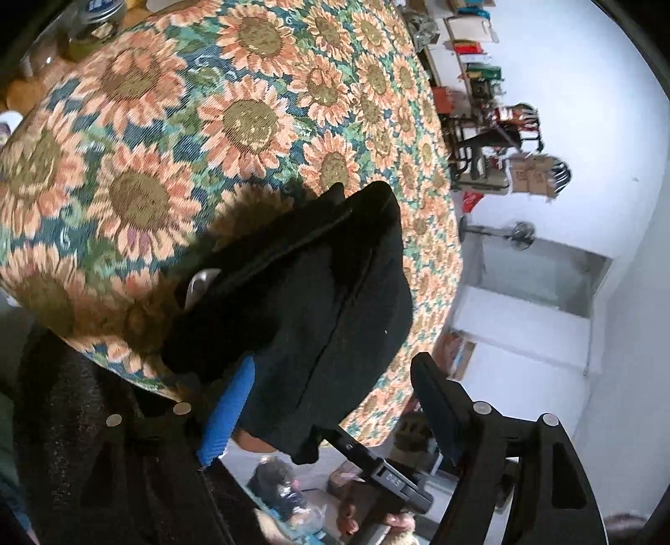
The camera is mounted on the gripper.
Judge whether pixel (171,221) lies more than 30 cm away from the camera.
No
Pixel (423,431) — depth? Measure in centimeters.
29.2
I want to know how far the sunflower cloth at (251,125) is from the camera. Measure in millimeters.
147
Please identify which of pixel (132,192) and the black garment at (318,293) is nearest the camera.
pixel (132,192)
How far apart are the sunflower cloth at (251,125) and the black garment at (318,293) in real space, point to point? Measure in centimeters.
13.1
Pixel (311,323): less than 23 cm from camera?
Yes
